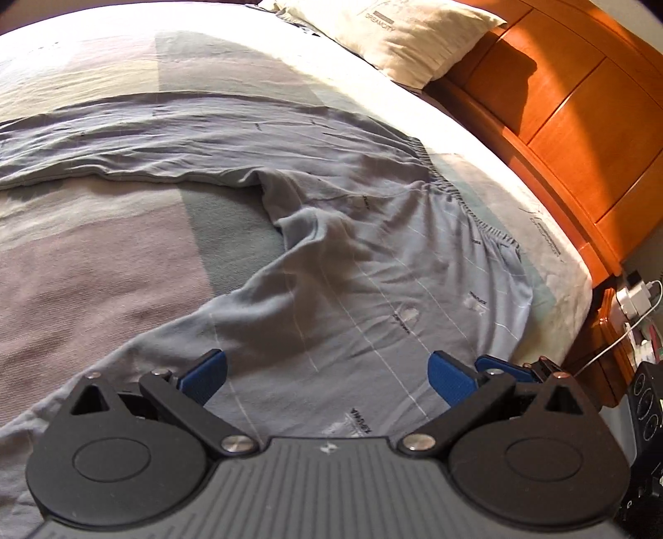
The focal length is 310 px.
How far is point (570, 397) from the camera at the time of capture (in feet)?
0.215

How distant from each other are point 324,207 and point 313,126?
156 millimetres

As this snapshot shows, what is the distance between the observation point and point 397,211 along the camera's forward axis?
1.002 ft

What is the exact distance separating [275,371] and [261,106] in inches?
12.67

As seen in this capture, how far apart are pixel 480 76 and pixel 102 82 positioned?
0.864m

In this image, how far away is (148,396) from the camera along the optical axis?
7.7 centimetres

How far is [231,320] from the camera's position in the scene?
173 millimetres

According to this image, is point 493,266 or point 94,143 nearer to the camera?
point 94,143

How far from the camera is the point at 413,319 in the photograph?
0.782 feet

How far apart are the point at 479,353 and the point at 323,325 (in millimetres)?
151

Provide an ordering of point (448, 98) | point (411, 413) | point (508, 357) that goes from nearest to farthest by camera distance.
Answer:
point (411, 413)
point (508, 357)
point (448, 98)

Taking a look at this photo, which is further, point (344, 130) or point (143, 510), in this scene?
point (344, 130)

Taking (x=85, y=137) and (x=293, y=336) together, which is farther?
(x=85, y=137)

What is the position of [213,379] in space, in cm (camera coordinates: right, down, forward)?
(-4.9, 4.3, 12.2)

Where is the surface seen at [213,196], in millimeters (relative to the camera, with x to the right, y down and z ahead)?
(-92, -67, 230)

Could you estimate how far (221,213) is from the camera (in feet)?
0.735

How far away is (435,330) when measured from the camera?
0.795 ft

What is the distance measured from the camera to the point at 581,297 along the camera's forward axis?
41.9 cm

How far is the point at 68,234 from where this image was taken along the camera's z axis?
0.164 metres

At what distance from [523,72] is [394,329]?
79.8 centimetres

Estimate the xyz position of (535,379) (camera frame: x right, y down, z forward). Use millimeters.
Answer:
(178, 85, 211)

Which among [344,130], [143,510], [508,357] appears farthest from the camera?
[344,130]

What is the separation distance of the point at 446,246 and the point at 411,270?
70 millimetres
